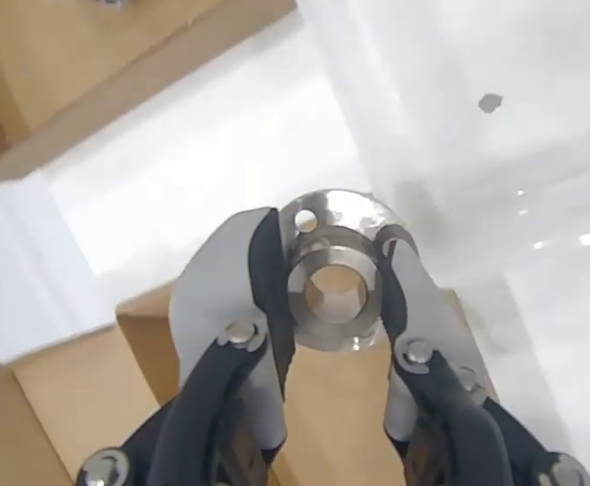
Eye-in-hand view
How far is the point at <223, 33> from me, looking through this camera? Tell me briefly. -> Seen from the camera, the point at <223, 33> lies at a depth of 26.5cm.
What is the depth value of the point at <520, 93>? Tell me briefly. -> Along the camera's viewing axis, the point at <520, 93> is 24.4cm out.
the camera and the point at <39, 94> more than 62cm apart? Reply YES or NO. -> NO
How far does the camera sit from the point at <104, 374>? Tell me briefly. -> In camera coordinates, the point at <104, 374> has a depth of 31.7cm.
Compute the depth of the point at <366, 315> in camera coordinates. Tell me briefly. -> The point at <366, 315> is at a depth of 13.2cm.
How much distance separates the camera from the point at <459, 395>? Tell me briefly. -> From the viewpoint of this photo, the point at <459, 395> is 8.0cm away.
